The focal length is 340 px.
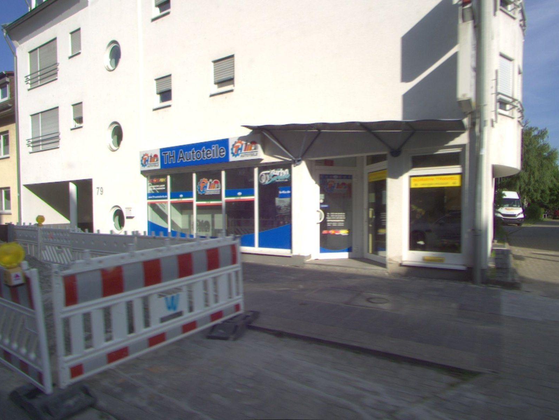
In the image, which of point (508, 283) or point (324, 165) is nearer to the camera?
point (508, 283)

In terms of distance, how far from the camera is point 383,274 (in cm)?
717

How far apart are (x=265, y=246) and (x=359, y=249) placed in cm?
244

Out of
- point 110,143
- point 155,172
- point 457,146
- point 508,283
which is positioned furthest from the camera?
point 110,143

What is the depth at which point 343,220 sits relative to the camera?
8.69 metres

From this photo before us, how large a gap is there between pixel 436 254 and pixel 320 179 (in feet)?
10.4

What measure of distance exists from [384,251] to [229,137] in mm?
5100

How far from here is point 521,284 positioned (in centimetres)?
593

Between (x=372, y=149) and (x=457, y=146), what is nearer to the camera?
(x=457, y=146)

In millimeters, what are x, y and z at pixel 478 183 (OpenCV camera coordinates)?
(3578, -450, 6146)

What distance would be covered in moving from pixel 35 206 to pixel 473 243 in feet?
60.8

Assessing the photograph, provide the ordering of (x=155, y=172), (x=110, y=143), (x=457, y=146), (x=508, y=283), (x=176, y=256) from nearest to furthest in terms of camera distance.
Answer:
(x=176, y=256), (x=508, y=283), (x=457, y=146), (x=155, y=172), (x=110, y=143)

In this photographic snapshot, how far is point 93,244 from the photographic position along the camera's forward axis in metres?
6.38

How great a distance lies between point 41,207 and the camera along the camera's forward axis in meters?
16.9

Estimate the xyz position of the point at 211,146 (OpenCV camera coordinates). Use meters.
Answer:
(-1.88, -1.67, 9.55)

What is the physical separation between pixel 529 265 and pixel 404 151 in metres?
4.68

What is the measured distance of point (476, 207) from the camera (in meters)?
6.27

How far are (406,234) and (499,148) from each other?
15.0 feet

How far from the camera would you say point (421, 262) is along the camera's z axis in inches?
272

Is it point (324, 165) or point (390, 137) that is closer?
point (390, 137)

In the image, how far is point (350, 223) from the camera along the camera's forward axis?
31.2 ft

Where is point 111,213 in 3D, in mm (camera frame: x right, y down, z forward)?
(-6117, 131, 12520)

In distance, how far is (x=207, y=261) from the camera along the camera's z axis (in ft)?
13.0
